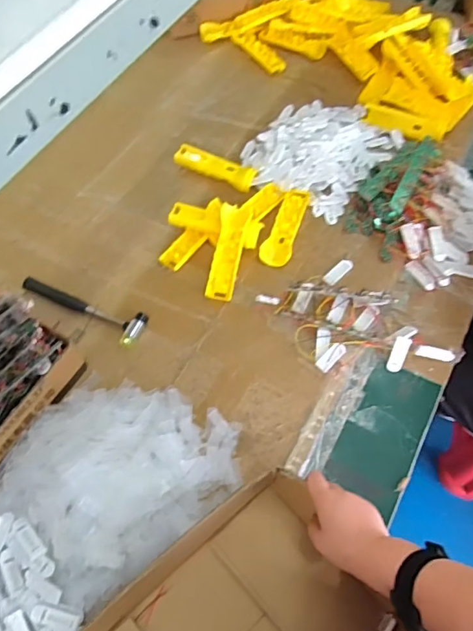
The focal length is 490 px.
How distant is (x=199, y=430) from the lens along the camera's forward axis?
2.327 ft

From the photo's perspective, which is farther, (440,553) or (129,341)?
(129,341)

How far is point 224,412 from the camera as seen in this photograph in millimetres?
730

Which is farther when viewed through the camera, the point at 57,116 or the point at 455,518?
the point at 455,518

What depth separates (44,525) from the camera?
62.7 centimetres

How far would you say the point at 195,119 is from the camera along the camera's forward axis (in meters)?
1.066

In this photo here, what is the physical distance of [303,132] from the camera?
96.8 cm

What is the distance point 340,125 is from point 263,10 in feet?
1.436

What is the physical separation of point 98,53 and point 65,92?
0.125 feet

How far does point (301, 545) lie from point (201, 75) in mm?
995

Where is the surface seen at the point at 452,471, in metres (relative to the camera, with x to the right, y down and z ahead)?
(0.599, 0.433, 1.346)

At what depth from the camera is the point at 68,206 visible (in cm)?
97.4

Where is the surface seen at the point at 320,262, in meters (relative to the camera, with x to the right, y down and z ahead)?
(0.144, -0.091, 0.846)

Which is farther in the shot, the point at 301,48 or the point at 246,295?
the point at 301,48

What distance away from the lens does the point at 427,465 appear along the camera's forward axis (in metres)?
1.419

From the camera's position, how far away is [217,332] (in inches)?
31.61

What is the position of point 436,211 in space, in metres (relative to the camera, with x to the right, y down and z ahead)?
(0.347, -0.180, 0.859)

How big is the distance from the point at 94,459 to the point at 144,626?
0.208 metres

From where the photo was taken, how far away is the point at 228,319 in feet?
2.660

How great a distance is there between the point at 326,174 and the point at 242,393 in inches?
17.56

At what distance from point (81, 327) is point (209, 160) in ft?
1.327

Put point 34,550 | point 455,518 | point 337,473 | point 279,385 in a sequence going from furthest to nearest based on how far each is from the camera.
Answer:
point 455,518
point 279,385
point 337,473
point 34,550

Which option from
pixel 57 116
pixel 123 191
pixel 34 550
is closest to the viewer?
pixel 57 116
